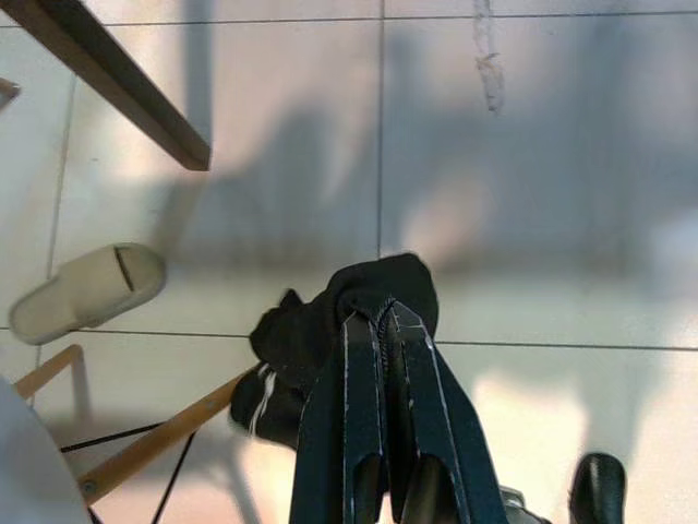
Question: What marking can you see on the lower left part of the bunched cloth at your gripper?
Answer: It has thin, pale stripes or cords running along it.

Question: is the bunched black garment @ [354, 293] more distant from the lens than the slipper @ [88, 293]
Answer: Nope

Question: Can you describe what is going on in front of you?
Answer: You are looking down at a tiled floor with a bunched piece of cloth at the tips of your gripper. A slipper lies off to the left, near some wooden furniture legs. Soft shadows and patches of light fall across the tiles.

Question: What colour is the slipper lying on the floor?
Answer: Beige

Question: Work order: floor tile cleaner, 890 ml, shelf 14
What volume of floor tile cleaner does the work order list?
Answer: 890 ml

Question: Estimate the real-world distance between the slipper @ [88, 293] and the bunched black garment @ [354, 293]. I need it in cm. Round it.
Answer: Approximately 67 cm

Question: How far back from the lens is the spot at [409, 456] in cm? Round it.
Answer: Approximately 7 cm

